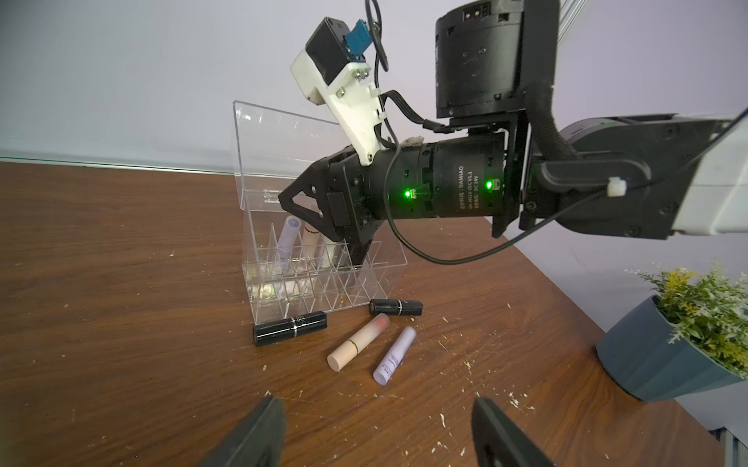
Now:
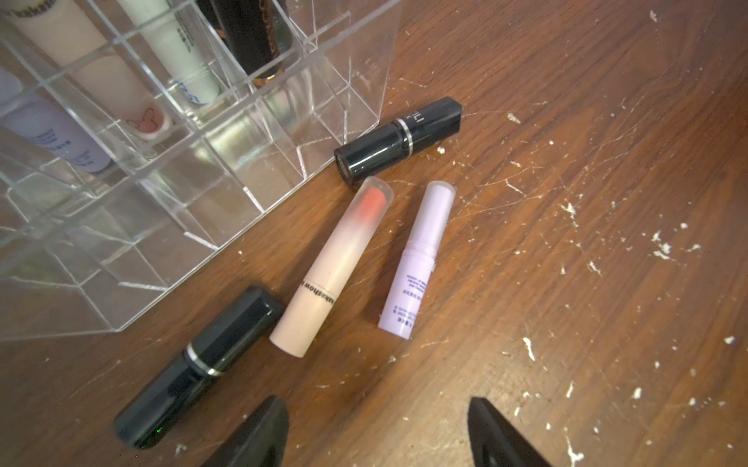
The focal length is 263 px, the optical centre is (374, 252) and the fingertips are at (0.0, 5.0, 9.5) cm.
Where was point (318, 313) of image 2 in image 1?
[351, 354]
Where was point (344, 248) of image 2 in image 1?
[367, 333]
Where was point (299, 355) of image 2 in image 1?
[337, 371]
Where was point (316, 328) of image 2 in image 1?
[347, 361]
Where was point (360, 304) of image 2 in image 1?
[366, 365]
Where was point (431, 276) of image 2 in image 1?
[399, 366]
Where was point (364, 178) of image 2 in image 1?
[380, 312]
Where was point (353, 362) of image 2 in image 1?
[357, 388]
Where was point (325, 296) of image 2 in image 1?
[356, 348]
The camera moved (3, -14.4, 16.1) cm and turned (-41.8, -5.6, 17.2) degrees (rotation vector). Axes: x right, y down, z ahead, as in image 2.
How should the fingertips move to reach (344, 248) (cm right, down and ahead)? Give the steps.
Match in image 1: (367, 333)
Lens distortion: small, but non-square pixels can throw off triangulation
Estimated depth ~ 13.2 cm
Right of the camera = (x - centre x) * depth / focal length = (344 - 374) * 13.2 / 263 = -1.5 cm
Down from the camera = (y - centre y) * depth / focal length = (248 - 252) * 13.2 / 263 = -0.2 cm
Offset = (right, down, depth) - fingertips = (-1.5, -0.2, 13.2) - (0.0, 5.0, 9.5) = (-1.5, -5.2, 3.7) cm
Between the fingers? no
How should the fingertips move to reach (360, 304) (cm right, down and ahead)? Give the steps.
Match in image 1: (366, 365)
Lens distortion: small, but non-square pixels can throw off triangulation
Estimated depth ~ 14.6 cm
Right of the camera ~ -0.7 cm
Down from the camera ~ 2.7 cm
Offset = (right, down, depth) - fingertips = (-0.7, 2.7, 14.6) - (0.0, 5.0, 9.5) = (-0.7, -2.3, 5.1) cm
Between the fingers? no
